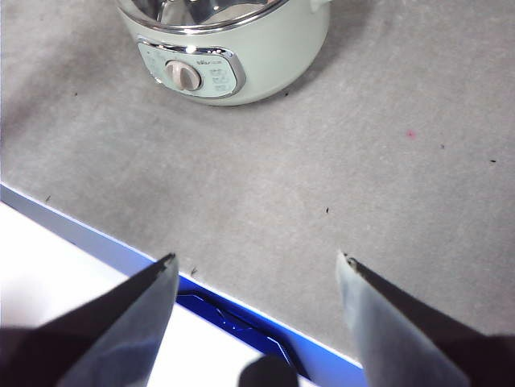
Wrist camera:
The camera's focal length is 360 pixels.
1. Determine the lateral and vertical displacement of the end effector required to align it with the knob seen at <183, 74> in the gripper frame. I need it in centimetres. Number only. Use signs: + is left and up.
8.6, 4.9
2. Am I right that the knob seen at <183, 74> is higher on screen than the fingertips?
yes
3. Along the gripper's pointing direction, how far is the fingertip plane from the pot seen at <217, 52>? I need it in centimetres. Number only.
26.9
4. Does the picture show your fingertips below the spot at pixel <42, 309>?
no
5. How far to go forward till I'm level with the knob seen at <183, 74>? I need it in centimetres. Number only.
29.4
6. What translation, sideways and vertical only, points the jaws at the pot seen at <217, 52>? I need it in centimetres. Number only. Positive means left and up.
4.5, 7.2
